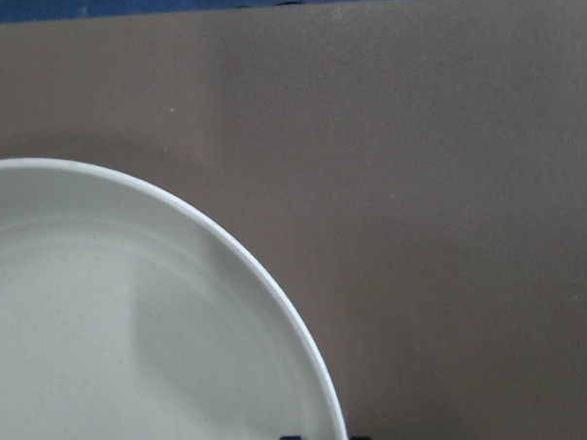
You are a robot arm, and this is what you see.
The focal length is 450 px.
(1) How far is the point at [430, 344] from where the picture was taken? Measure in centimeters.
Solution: Looks like 16 cm.
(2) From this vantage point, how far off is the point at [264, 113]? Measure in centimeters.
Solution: Estimated at 16 cm.
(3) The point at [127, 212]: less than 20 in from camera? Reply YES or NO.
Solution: YES
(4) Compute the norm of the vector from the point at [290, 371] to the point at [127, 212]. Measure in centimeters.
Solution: approx 8 cm
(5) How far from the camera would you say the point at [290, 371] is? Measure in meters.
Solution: It's roughly 0.15 m from the lens.
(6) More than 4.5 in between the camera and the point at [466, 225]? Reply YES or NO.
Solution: YES
